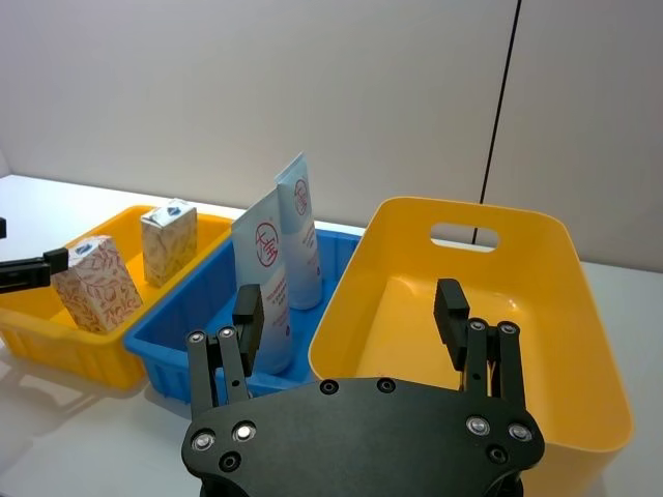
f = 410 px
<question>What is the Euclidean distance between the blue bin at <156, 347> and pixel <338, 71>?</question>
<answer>40.2cm</answer>
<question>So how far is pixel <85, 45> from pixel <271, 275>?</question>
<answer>54.9cm</answer>
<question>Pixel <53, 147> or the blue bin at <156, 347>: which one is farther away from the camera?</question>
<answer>Pixel <53, 147></answer>
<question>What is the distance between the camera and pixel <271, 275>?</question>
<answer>33.4cm</answer>
